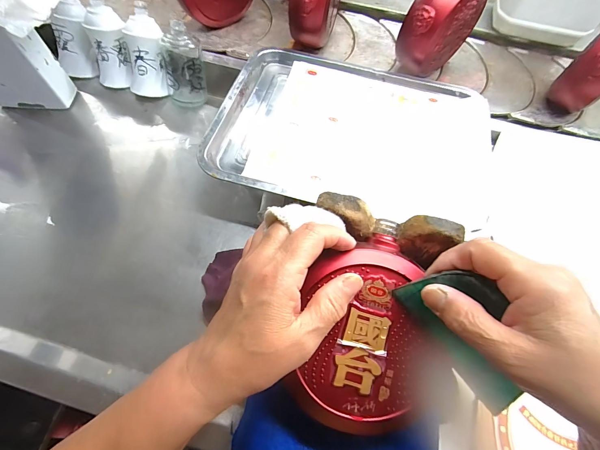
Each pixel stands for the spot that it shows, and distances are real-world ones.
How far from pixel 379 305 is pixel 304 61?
0.390m

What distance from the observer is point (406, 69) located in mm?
505

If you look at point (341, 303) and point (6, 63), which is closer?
point (341, 303)

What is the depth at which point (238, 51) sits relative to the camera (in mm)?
511

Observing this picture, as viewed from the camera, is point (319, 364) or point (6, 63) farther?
point (6, 63)

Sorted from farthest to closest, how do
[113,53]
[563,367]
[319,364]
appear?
[113,53] > [319,364] > [563,367]

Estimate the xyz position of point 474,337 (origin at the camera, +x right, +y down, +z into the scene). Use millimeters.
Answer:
(100, 64, 174)

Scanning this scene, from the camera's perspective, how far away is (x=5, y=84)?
437 millimetres

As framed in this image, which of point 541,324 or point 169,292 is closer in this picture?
point 541,324

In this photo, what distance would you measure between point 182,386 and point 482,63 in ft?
2.074

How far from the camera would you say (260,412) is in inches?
9.86

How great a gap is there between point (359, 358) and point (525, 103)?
50.9 centimetres

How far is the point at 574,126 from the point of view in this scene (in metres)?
0.469

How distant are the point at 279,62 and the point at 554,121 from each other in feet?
1.405

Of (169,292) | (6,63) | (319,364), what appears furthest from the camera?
(6,63)

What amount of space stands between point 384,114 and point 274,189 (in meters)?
0.215

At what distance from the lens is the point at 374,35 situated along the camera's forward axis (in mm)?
546

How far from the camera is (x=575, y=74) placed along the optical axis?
1.379 ft

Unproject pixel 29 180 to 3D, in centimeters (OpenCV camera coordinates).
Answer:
(-52.6, -8.7, 59.2)

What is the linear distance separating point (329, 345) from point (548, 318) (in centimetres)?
13.1

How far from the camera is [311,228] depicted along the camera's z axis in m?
0.200

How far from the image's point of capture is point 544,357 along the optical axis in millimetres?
153

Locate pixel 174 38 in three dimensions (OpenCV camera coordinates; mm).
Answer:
(-178, -263, 432)
